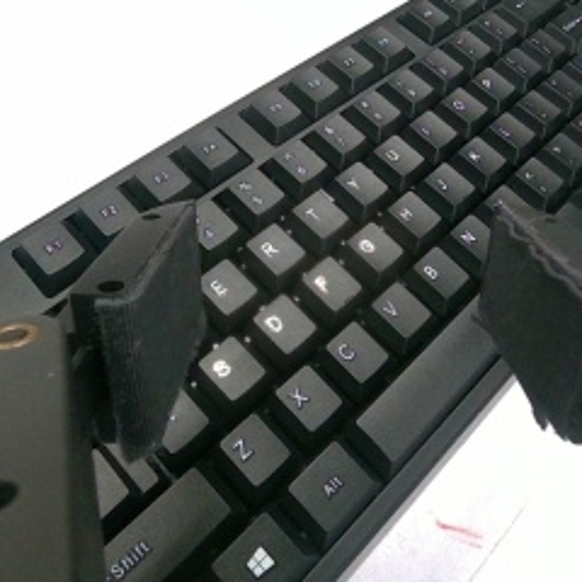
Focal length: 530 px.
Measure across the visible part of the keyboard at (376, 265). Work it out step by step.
Real size: about 12.8 cm
Opposite edges: (269, 86), (469, 421)
Size in pixels = sqrt((469 - 269)^2 + (421 - 86)^2) = 390 px
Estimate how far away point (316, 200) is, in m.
0.16
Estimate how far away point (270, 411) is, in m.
0.14
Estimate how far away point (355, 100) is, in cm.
18.9
